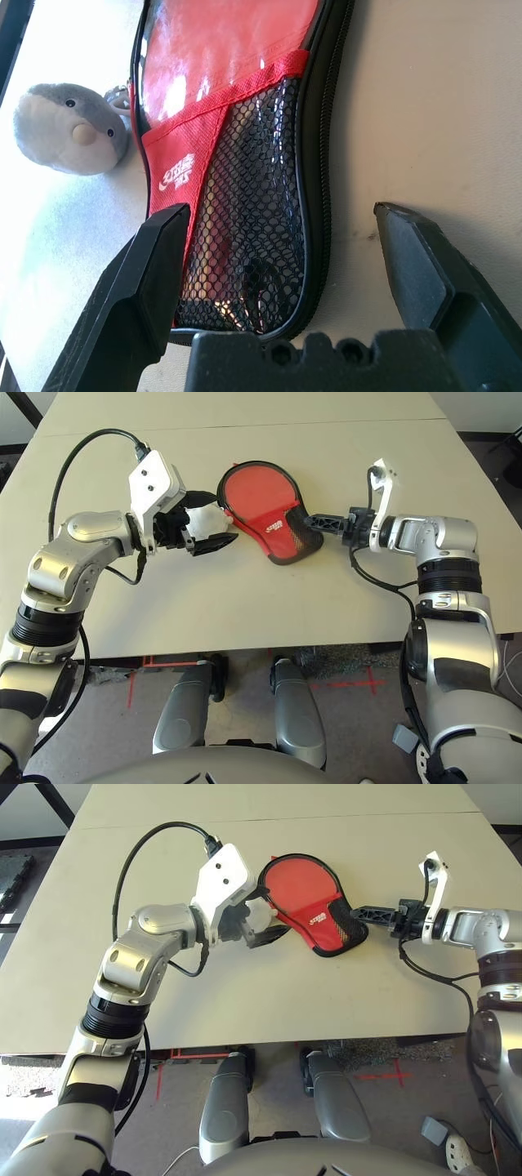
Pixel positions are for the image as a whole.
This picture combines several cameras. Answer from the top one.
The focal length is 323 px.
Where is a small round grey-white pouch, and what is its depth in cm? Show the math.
Location: (70, 130)
Edge pixels: (57, 169), (84, 87)
Size in the image = sqrt((84 - 57)**2 + (169 - 87)**2) = 86 px
Real size ~ 6.6 cm
Depth = focal length * real size / size in the image = 323 * 6.6 / 86 = 24.8 cm
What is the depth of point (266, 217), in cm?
14.4
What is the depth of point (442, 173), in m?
0.124
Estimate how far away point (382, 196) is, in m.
0.136
